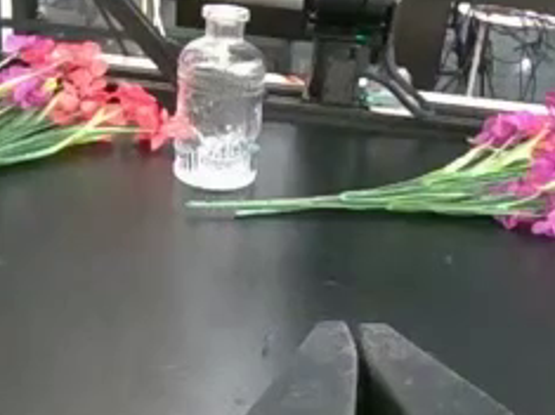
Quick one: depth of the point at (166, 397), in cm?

35.1 centimetres

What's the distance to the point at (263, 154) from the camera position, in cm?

66.0 centimetres

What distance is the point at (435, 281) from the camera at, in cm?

47.8 centimetres

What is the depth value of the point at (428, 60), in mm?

1096 millimetres

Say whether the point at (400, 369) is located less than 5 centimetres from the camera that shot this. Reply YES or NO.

NO

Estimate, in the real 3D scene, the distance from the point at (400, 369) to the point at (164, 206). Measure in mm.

467 millimetres

